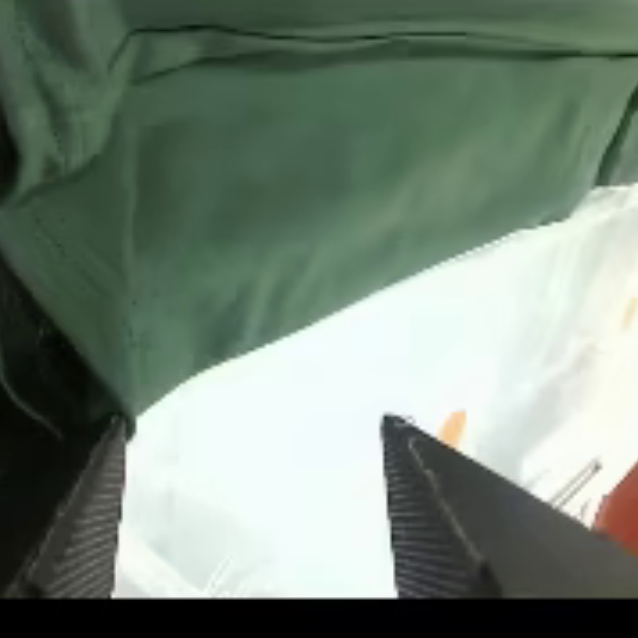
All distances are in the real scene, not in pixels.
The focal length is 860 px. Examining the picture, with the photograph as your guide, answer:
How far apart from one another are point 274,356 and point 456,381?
185mm

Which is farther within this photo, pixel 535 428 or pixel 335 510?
pixel 535 428

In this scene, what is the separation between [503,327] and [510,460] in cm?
15.6

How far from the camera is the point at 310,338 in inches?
13.38

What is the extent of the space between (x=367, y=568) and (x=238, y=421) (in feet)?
0.65

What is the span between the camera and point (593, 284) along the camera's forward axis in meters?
0.62

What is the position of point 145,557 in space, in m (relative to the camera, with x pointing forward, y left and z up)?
(0.309, 0.063, -0.086)

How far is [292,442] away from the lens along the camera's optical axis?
1.183 feet

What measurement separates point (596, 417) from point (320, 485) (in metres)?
0.46

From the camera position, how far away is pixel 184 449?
0.994 feet

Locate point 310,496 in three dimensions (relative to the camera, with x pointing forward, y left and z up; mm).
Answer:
(394, 4, -81)

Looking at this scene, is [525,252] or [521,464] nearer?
[525,252]

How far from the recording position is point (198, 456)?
311 millimetres

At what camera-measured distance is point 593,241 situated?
22.84 inches

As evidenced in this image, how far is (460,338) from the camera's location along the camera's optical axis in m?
0.46

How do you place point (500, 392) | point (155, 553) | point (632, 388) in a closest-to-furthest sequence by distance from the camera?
point (155, 553) < point (500, 392) < point (632, 388)

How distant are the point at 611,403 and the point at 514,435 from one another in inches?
9.29

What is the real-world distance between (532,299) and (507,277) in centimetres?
5.5

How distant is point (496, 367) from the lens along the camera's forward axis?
1.725 feet

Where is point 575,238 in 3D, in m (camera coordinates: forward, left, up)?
(0.547, -0.159, 0.050)

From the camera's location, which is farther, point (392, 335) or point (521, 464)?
point (521, 464)

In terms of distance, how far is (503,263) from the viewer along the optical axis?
470mm

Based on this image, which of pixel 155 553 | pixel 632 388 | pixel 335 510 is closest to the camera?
pixel 155 553
